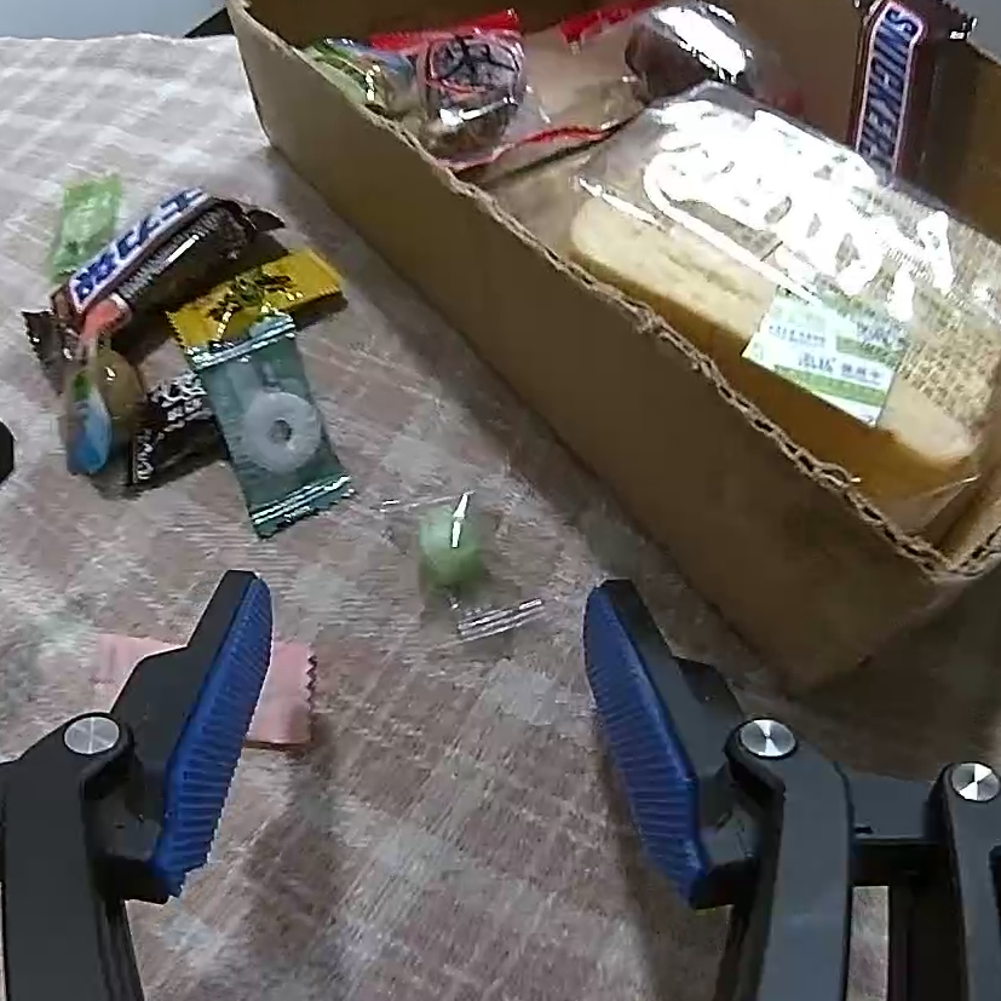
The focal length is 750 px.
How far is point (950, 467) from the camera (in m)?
0.115
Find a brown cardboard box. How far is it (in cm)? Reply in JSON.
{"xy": [761, 525], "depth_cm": 10.9}
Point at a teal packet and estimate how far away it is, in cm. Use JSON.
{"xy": [291, 471], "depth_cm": 17.1}
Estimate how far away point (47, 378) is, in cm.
20.7
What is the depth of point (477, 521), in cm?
16.4
